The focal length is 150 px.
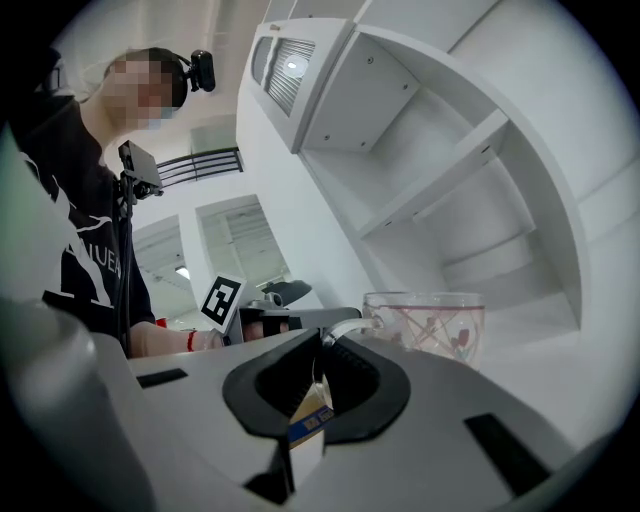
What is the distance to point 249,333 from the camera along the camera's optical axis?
0.151 m

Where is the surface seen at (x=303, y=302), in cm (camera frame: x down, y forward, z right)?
(25.6, 78.6, -10.1)

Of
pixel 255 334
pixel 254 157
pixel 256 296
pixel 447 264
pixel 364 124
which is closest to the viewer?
pixel 255 334

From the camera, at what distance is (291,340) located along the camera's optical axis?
84 mm

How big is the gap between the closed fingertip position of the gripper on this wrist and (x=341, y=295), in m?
0.813

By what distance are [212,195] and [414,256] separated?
2102 millimetres

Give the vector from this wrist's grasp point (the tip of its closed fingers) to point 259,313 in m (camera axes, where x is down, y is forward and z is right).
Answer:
(0.012, 0.048, -0.062)

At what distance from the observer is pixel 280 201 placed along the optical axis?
1163mm

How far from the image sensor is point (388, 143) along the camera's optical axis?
353mm

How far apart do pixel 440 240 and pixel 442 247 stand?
0.020 metres

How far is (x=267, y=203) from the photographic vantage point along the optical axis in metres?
1.480

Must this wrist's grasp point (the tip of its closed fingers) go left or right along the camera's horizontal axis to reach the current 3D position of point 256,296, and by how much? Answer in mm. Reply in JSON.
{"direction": "left", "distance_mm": 79}

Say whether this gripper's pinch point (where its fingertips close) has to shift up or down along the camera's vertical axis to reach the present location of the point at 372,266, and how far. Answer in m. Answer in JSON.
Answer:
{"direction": "up", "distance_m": 0.032}

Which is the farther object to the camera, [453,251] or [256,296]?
[453,251]

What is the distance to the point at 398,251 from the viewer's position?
297 millimetres

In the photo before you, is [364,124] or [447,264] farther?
[447,264]

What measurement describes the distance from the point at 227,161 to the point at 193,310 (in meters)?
4.197

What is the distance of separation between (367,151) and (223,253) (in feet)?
10.543

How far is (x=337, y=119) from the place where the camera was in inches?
10.29

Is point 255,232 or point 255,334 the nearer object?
point 255,334

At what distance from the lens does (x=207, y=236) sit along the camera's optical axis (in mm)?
2083

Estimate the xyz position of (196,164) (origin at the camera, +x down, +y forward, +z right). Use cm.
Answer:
(-143.3, 177.7, -199.6)

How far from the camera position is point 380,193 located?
1.143 feet

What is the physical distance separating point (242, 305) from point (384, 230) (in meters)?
0.285

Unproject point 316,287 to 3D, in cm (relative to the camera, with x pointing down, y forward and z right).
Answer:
(25.7, 116.9, -4.6)

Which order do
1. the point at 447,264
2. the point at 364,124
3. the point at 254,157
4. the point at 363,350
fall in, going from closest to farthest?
the point at 363,350
the point at 364,124
the point at 447,264
the point at 254,157

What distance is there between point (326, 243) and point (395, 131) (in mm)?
600
